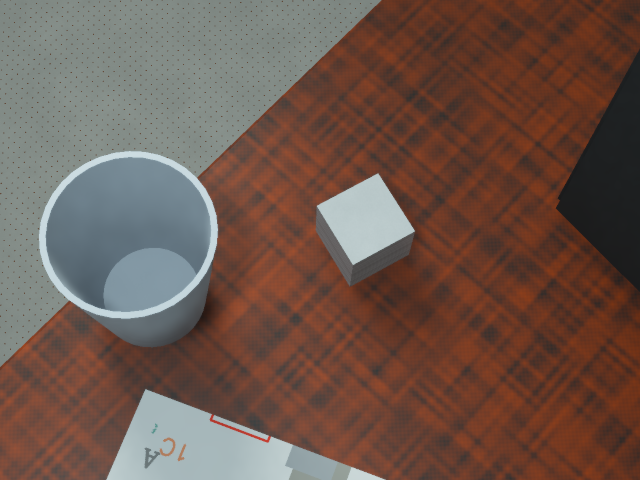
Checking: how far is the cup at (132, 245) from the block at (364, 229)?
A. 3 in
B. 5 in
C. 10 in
B.
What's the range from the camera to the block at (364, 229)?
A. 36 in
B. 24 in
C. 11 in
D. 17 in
B.
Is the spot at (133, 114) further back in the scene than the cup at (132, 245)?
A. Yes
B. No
A.
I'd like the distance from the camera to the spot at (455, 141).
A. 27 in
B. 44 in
A.
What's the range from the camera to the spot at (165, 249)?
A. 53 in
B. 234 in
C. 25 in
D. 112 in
C.
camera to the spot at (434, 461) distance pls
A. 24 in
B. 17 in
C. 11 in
A.
